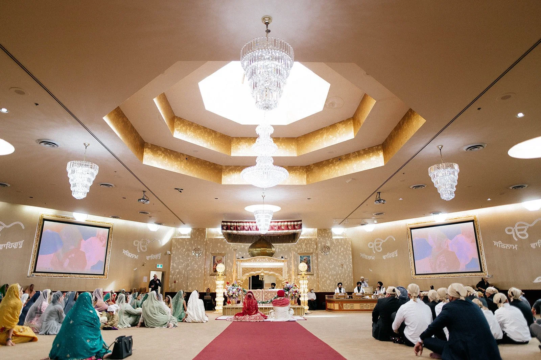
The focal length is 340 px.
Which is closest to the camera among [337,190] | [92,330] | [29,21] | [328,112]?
[29,21]

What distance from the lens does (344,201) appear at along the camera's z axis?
42.4 feet

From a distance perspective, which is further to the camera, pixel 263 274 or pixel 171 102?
pixel 263 274

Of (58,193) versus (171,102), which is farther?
(58,193)

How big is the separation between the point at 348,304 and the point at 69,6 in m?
15.4

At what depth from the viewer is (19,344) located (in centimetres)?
629

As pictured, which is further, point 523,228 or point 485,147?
point 523,228

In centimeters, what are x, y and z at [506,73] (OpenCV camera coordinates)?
(363, -164, 523)

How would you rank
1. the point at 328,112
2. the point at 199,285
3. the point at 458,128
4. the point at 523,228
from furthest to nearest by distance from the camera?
1. the point at 199,285
2. the point at 523,228
3. the point at 328,112
4. the point at 458,128

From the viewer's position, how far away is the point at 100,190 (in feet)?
37.1

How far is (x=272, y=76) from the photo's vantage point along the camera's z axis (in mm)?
4324

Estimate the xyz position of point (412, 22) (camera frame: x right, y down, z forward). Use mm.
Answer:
(1816, -2018, 4355)

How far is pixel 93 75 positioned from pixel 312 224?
13873 millimetres

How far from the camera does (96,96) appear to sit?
19.2 feet

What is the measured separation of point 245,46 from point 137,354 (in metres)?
4.91

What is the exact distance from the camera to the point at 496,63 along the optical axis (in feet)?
16.5

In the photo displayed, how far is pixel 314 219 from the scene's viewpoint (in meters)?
16.4

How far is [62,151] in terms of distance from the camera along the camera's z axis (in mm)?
8086

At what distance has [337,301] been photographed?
15.9 meters

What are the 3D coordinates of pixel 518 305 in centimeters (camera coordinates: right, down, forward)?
(486, 245, 665)

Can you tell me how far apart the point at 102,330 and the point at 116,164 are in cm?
429

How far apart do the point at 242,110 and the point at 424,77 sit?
4.87 meters

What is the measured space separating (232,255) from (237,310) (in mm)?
4625
